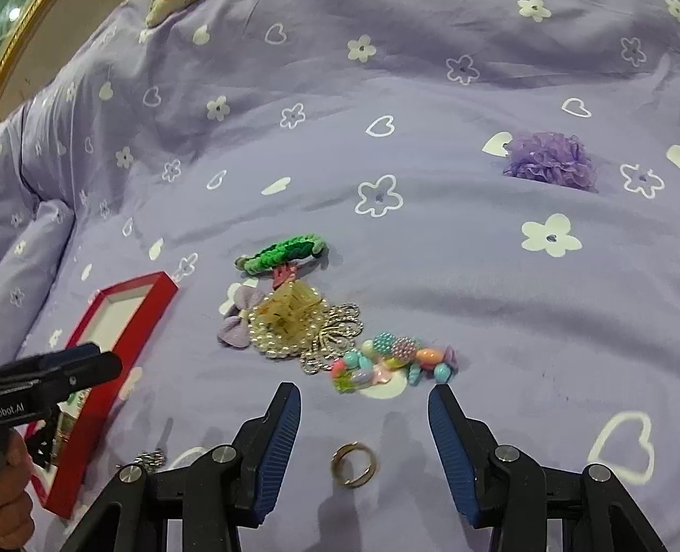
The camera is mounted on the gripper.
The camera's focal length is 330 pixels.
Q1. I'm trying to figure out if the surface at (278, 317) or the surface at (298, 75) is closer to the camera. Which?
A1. The surface at (278, 317).

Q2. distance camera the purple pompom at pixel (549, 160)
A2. 205 millimetres.

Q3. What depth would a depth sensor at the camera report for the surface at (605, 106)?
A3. 261 millimetres.

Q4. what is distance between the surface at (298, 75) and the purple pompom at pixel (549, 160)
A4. 380 millimetres.

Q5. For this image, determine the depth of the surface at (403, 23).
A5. 337 millimetres.

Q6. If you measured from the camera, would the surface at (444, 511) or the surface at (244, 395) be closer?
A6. The surface at (444, 511).

